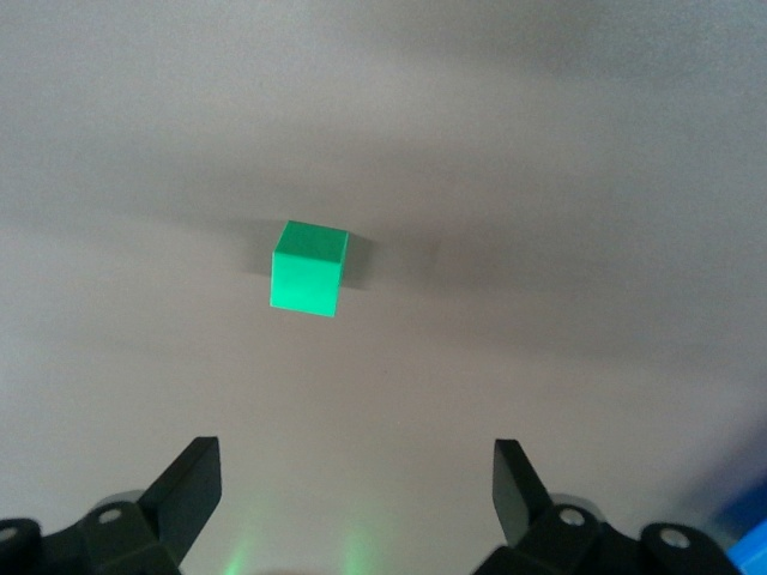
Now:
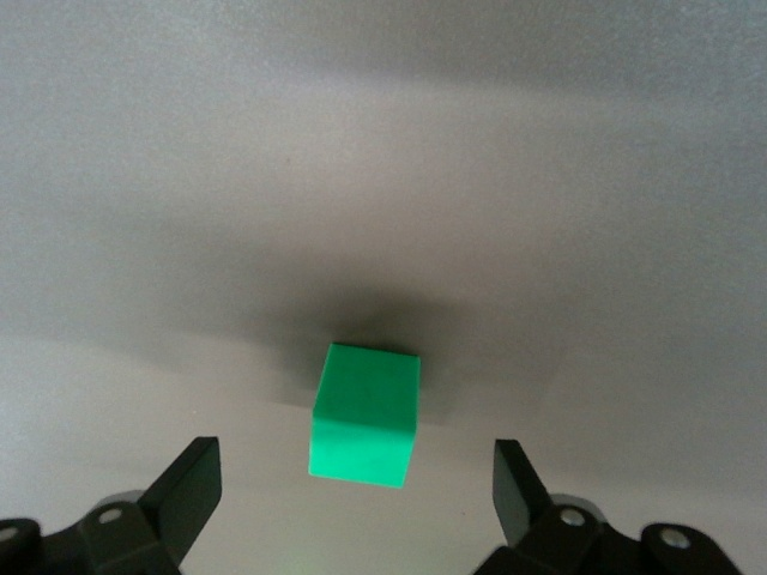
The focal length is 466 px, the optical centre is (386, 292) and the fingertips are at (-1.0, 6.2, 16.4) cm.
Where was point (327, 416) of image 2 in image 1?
[283, 252]
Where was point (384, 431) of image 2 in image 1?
[320, 261]
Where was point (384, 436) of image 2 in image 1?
[320, 265]
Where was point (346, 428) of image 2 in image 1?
[295, 260]
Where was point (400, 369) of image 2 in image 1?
[334, 236]
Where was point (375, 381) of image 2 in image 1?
[317, 244]
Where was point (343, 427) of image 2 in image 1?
[293, 259]
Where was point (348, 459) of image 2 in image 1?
[299, 292]
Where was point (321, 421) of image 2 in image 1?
[279, 254]
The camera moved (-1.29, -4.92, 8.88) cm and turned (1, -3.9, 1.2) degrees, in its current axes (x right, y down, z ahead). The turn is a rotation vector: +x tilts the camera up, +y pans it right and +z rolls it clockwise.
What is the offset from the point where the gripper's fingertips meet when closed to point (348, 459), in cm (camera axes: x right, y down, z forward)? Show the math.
Match in image 1: (299, 292)
Lens distortion: small
Corrected for the turn = (299, 292) rotated by (-1, 3.9, -1.2) degrees = (332, 302)
Shift in y = 302 − 459 = -157 px
Pixels from centre = 302 − 292 = 10 px
Depth = (focal length × move down − pixels from centre × move ahead) / shift = (466 × (-4.92) − 10 × 8.88) / (-157) = (-2292.72 − 88.8) / (-157) = -2381.52 / (-157) = 15.2 cm
Right of the camera = (x − centre x) × depth / focal length = (348 − 386) × 15.2 / 466 = -1.2 cm
Down from the camera = (y − centre y) × depth / focal length = (459 − 292) × 15.2 / 466 = 5.4 cm
Offset = (right, down, depth) − fingertips = (-1.2, 5.4, 15.2) − (-1.0, 6.2, 16.4) = (-0.2, -0.8, -1.2) cm
If I closed now, would that point be between the fingertips? yes
